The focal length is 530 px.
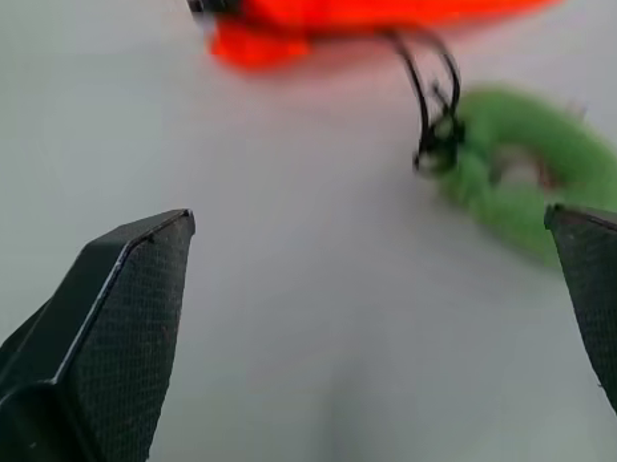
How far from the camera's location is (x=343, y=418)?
140mm

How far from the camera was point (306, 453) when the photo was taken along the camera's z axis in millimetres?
134

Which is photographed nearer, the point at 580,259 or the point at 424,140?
the point at 580,259

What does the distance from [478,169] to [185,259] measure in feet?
0.39

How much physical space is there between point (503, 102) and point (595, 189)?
0.04 meters

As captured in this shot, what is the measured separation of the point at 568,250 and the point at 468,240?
0.08 m

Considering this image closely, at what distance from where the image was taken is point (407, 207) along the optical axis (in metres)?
0.18

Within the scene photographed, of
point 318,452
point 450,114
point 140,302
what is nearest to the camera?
point 140,302

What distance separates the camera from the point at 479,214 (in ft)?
0.59

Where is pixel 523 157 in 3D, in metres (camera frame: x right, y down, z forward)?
(0.078, -0.027, 0.188)

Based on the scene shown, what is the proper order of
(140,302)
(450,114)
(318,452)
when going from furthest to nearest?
(450,114)
(318,452)
(140,302)

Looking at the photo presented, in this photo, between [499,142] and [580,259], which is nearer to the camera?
[580,259]

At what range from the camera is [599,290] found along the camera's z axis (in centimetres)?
8.3

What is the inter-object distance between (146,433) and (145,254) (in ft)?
0.08

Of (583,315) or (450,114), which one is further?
(450,114)

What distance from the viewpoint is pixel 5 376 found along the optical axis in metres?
0.06

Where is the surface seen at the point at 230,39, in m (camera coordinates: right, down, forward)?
(-0.032, -0.081, 0.218)

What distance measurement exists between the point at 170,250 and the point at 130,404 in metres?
0.03

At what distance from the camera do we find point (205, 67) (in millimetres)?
219

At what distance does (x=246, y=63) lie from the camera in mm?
217

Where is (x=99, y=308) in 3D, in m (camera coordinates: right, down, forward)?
(-0.025, 0.009, 0.065)

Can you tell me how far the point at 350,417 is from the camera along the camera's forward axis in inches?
5.51

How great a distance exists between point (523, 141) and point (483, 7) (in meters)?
0.09
